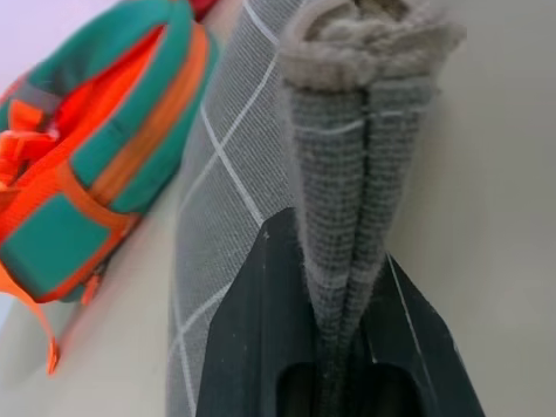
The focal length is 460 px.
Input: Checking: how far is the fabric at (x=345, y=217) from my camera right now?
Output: 59 millimeters.
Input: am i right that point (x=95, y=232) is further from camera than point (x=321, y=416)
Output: Yes.
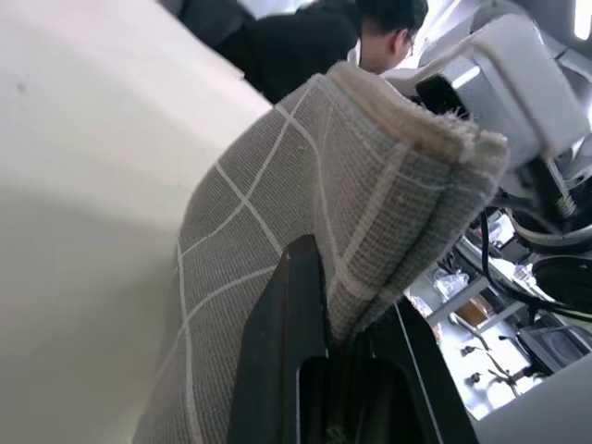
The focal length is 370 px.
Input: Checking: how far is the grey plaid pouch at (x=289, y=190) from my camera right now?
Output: 115 millimeters.
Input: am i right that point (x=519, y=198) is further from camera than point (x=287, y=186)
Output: Yes.
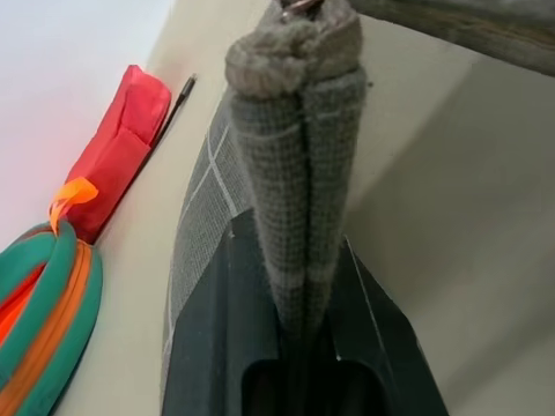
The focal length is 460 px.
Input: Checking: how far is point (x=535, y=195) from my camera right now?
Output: 103 millimeters.
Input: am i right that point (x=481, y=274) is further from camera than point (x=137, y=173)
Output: No.
